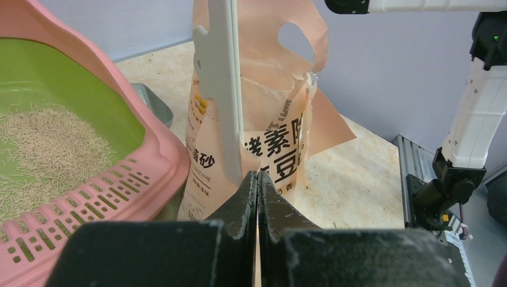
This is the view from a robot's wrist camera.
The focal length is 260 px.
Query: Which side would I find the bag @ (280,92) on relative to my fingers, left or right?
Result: right
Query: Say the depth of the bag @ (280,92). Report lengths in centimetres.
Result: 17.1 cm
